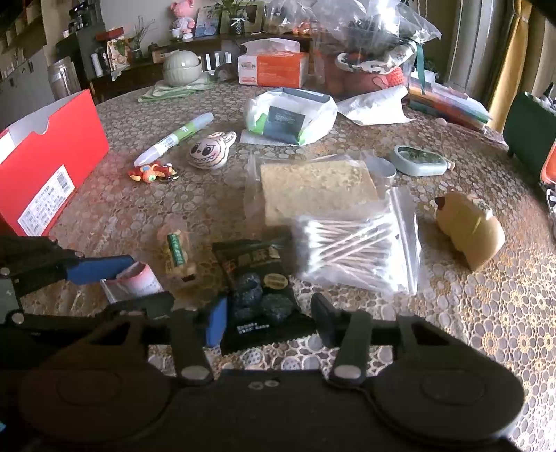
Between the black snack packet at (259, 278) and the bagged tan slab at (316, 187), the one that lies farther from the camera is the bagged tan slab.
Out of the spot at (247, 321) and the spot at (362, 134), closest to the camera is the spot at (247, 321).
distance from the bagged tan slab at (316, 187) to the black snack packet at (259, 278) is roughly 0.108 metres
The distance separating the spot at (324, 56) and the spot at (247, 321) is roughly 0.496 metres.
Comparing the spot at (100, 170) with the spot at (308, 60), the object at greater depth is the spot at (308, 60).
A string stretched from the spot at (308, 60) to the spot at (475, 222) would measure 0.459 metres.
